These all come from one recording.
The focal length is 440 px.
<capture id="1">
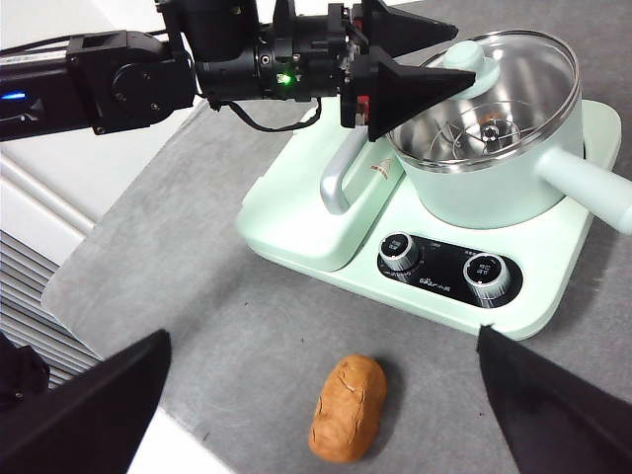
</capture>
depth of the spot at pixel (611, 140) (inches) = 15.4
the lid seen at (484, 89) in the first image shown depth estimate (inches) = 13.6
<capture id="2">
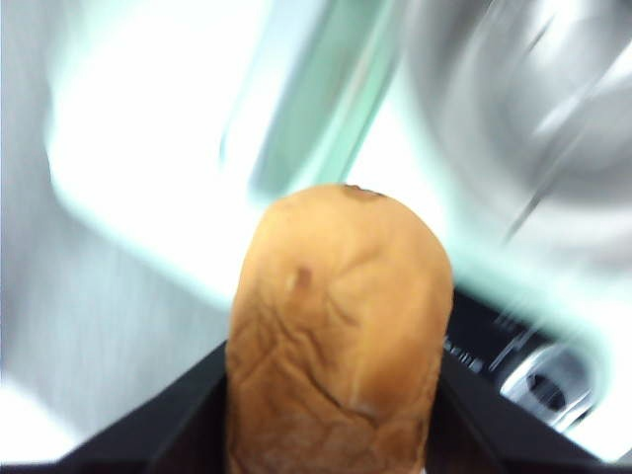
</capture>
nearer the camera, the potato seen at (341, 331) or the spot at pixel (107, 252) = potato seen at (341, 331)
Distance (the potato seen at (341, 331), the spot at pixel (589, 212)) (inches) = 6.4
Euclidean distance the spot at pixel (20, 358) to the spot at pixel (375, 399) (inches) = 16.8
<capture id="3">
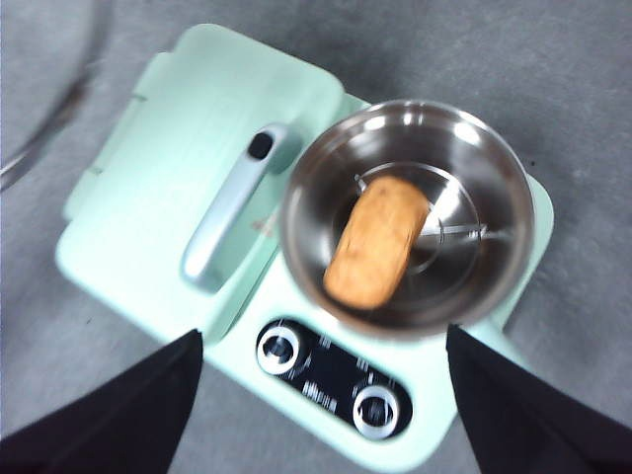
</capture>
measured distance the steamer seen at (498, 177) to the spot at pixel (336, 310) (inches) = 4.9
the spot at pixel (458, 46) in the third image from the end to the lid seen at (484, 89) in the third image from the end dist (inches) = 1.5
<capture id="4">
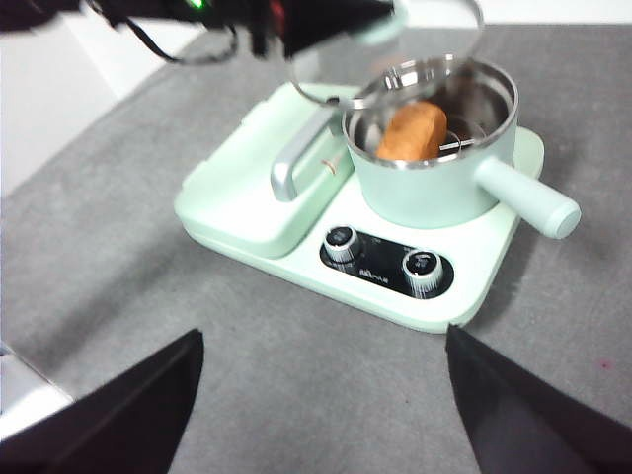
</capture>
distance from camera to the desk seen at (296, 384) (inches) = 16.5
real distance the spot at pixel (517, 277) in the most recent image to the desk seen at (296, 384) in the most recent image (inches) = 9.2
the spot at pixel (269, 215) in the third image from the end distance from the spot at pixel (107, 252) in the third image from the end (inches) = 12.1
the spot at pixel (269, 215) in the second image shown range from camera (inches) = 3.8
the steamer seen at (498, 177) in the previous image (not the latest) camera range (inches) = 10.1
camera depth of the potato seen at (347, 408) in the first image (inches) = 14.7
